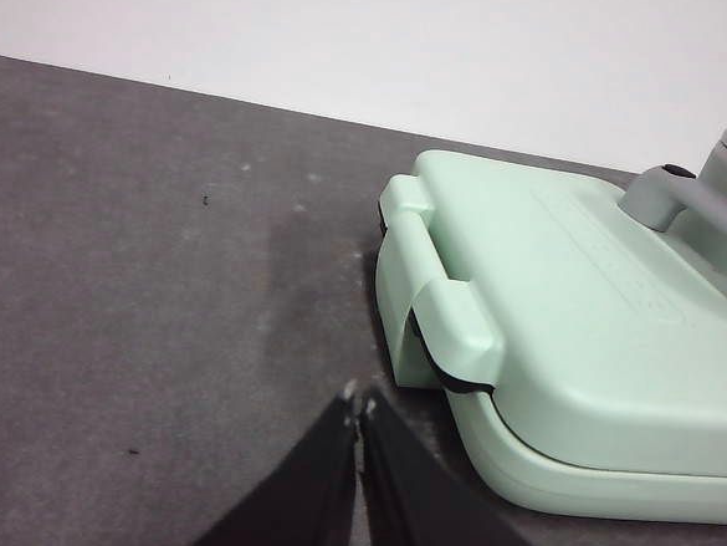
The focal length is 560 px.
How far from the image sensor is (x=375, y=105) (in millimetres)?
701

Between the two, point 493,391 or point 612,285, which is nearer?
point 493,391

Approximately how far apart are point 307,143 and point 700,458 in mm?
476

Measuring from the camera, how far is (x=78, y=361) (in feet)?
0.91

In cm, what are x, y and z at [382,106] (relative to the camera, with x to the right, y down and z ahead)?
(2.3, -20.7, 70.2)

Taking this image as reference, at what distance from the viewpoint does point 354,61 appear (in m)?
0.67

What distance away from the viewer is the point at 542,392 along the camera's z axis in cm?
20.9

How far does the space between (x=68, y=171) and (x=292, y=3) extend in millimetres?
327

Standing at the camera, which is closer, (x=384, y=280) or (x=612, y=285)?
(x=612, y=285)

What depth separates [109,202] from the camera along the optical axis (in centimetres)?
40.8

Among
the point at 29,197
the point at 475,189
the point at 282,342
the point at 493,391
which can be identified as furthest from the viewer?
the point at 29,197

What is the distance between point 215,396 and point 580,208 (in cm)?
24.9

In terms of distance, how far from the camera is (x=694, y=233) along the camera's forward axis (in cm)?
35.2

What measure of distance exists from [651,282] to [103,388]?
0.28 m

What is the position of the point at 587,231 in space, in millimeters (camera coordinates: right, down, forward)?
(130, -24, 330)

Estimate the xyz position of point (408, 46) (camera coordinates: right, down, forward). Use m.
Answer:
(0.053, -0.268, 0.669)

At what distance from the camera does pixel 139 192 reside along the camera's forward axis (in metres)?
0.43

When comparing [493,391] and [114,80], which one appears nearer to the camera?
[493,391]

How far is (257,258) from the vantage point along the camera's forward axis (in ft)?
1.28

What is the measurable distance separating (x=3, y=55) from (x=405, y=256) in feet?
1.85

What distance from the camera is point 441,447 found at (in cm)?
28.3

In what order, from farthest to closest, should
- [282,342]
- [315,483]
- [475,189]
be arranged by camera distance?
[475,189], [282,342], [315,483]

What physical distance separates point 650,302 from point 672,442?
0.267ft
